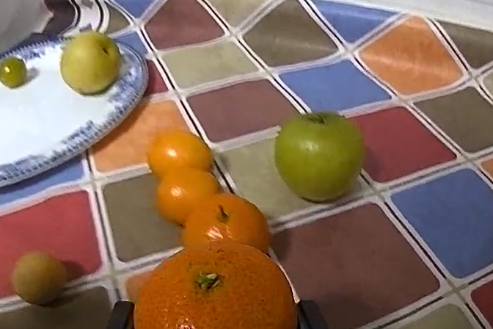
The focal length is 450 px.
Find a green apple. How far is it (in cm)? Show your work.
Pixel: (316, 147)
Edge pixels: (274, 156), (363, 156)
Size in the image = 363 - 274 = 89 px
Real size ~ 4.7 cm
Depth = focal length * real size / size in the image = 450 * 4.7 / 89 = 23.8 cm
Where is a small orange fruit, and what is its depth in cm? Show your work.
Pixel: (177, 193)
Edge pixels: (159, 212), (206, 171)
Size in the image = sqrt((206 - 159)**2 + (212 - 171)**2) = 62 px
Real size ~ 3.3 cm
Depth = focal length * real size / size in the image = 450 * 3.3 / 62 = 24.0 cm
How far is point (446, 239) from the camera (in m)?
0.222
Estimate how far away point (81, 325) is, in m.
0.206
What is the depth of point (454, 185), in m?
0.249
